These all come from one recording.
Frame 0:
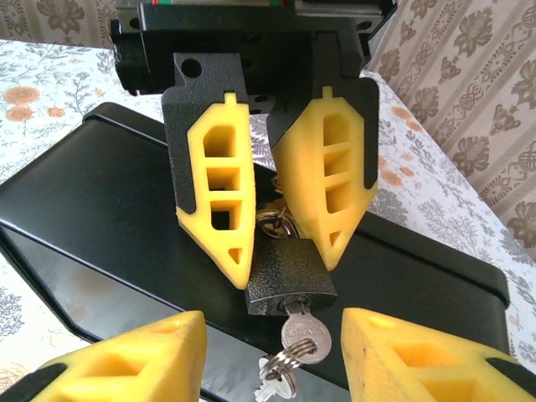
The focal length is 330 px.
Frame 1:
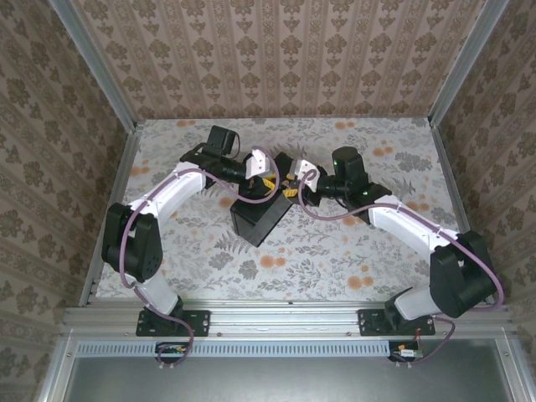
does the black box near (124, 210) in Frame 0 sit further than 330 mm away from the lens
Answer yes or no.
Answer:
No.
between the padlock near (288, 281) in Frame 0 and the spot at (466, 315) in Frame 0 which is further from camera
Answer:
spot at (466, 315) in Frame 0
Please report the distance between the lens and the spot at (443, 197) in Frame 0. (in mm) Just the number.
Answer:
483
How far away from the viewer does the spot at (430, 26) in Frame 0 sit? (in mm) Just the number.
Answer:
596
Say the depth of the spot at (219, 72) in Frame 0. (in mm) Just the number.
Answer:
100
